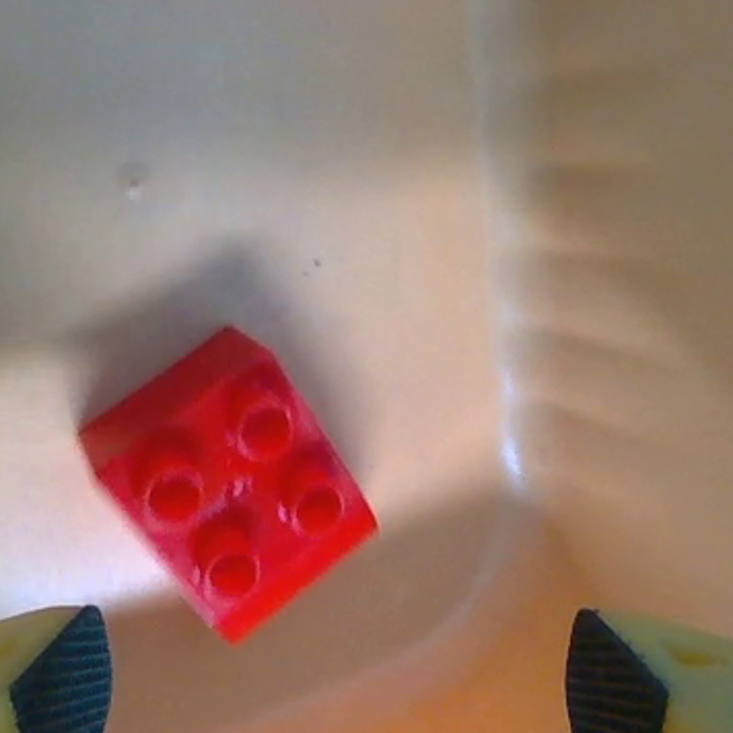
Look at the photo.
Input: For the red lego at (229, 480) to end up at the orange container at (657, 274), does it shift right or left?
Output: right
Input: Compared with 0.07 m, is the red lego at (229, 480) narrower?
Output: yes
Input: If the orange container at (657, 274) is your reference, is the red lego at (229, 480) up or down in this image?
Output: down
